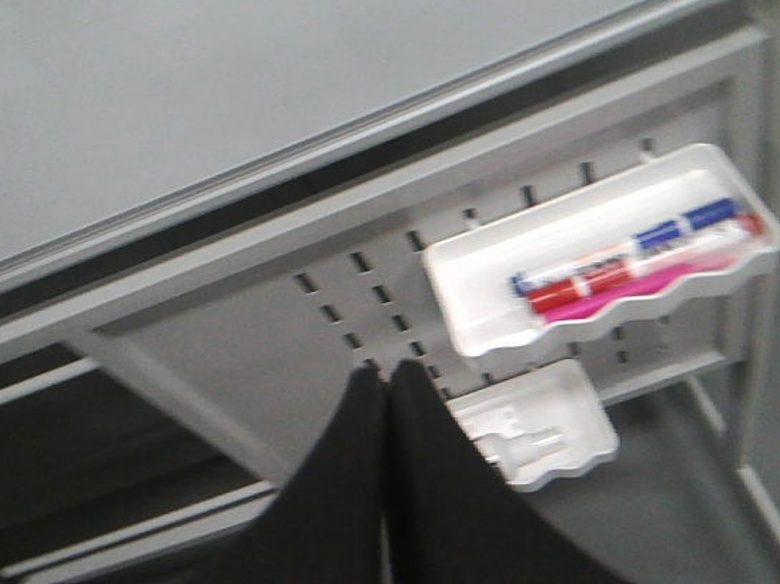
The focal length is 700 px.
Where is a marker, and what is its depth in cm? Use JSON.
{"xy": [638, 245], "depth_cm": 43.1}
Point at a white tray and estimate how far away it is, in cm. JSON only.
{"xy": [469, 267], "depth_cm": 45.4}
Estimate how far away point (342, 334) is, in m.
0.513
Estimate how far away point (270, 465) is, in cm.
63.5
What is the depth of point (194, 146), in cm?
35.3
